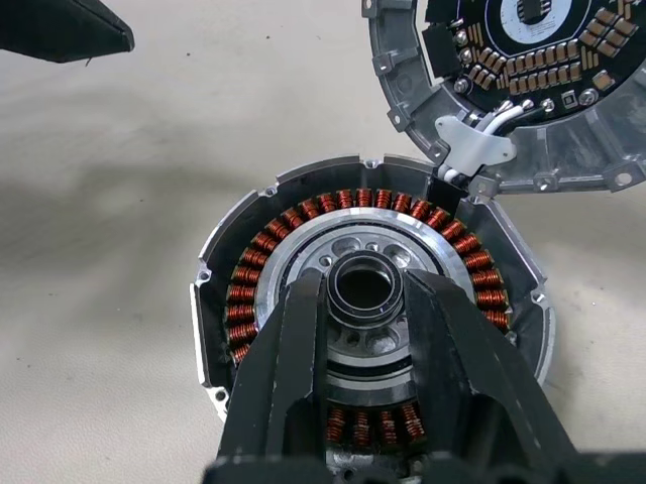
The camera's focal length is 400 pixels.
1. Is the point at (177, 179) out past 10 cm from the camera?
yes
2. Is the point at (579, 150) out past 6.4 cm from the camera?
yes
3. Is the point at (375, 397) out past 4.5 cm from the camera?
yes
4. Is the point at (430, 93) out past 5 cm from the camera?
yes
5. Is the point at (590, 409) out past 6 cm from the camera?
yes
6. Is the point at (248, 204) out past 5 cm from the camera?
yes
